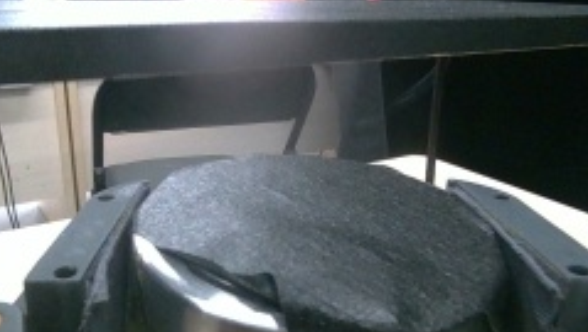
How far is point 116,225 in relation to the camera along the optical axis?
0.084 meters

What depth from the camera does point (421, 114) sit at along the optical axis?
1.650 meters

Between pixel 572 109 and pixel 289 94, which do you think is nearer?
pixel 289 94

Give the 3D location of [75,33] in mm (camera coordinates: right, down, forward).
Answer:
(-63, -38, 149)

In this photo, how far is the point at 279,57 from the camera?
0.192m

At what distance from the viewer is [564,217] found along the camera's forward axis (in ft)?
1.948

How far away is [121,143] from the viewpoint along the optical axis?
1.498 meters

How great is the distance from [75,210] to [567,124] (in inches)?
54.15

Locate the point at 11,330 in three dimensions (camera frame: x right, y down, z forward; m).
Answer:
(-0.034, 0.020, 0.061)

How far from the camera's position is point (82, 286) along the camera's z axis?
0.219 ft

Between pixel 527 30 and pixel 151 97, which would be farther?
pixel 151 97

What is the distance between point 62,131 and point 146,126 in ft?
2.023

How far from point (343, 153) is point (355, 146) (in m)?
0.044

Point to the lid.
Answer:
(313, 247)

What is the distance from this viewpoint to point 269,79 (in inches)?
40.87

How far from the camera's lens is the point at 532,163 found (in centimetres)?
147.9

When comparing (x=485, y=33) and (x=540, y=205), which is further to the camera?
(x=540, y=205)

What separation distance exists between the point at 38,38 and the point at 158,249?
0.100 metres
